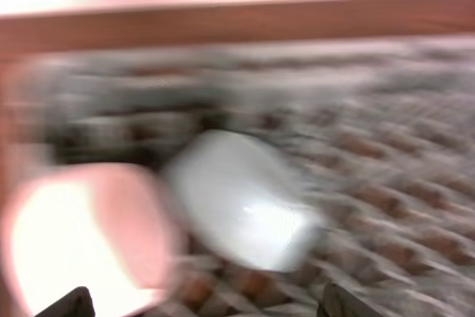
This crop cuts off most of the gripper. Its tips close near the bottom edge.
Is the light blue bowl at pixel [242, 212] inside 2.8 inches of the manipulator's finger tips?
no

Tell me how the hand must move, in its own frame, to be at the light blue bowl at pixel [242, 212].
right: 1.1 inches, down: 1.5 inches, forward: 5.2 inches

